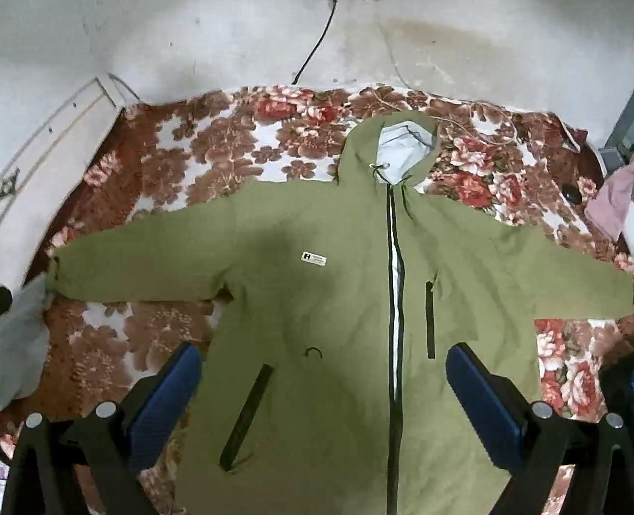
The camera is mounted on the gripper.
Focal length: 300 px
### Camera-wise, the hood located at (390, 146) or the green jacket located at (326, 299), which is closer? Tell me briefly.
Should be the green jacket.

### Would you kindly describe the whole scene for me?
A green hooded garment is spread out on a bed-like surface covered with patterned fabric, next to a pale wall. Two dark gripper arms with blue pads reach in from the bottom corners, and some other cloth items lie near the left and right edges.

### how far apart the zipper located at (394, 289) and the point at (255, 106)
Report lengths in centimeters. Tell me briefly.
Around 74.8 cm.

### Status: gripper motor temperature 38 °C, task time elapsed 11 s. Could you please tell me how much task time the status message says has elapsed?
11 s

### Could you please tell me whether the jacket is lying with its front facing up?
Yes, the front of the jacket is facing up.

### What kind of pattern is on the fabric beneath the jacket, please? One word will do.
Floral

